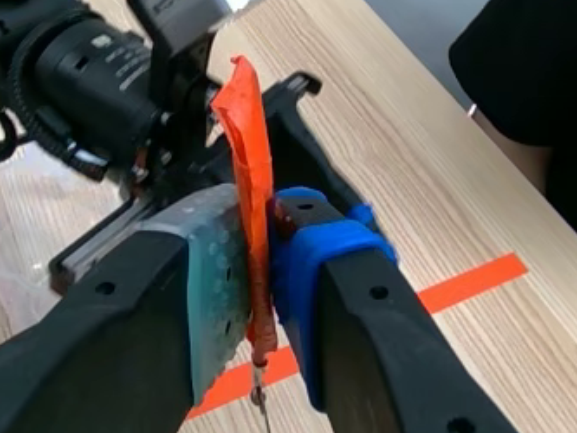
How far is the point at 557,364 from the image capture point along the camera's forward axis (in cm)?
46.6

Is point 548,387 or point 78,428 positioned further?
point 548,387

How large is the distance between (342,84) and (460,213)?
172 mm

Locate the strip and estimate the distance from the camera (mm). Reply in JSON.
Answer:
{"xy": [470, 283], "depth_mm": 502}

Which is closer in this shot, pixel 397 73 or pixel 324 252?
pixel 324 252

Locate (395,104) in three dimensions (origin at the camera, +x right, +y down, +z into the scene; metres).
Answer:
(0.099, -0.103, 0.618)

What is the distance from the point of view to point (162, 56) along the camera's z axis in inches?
9.12

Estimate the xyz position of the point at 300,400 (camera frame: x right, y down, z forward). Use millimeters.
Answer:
(8, 117, 433)

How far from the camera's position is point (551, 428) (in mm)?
436

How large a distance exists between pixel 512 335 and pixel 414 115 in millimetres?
226

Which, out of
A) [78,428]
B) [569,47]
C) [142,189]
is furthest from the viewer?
[569,47]

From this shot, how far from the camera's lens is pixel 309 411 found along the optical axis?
16.89 inches

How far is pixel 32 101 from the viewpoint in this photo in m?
0.27

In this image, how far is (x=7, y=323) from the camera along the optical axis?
445 millimetres

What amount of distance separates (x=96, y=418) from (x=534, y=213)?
523 millimetres

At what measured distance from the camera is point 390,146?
1.916 feet

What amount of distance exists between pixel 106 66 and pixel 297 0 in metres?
0.48

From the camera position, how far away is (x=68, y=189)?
1.701 feet
